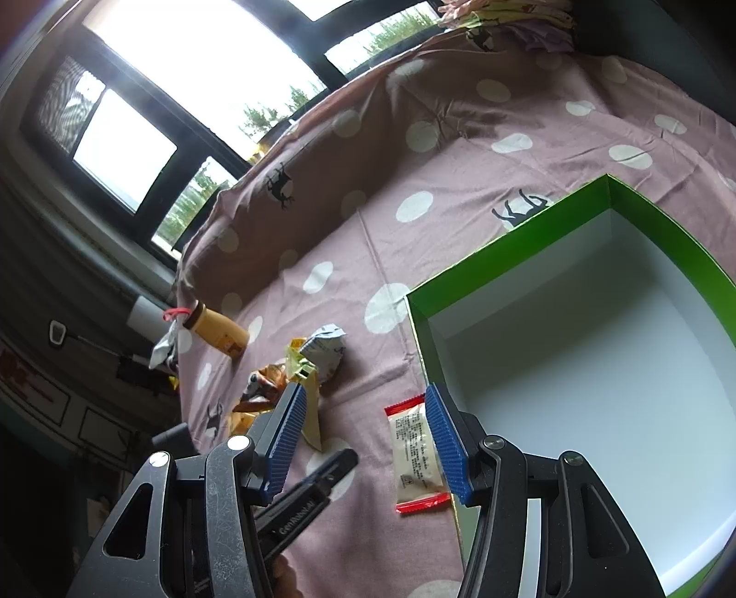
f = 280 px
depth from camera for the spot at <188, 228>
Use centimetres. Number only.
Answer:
122.1
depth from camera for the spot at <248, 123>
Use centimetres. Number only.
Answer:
99.5
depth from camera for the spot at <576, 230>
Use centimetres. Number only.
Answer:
18.9
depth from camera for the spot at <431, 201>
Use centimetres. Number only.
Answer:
38.8
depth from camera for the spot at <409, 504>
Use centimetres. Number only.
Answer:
18.3
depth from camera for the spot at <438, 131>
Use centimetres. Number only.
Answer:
43.7
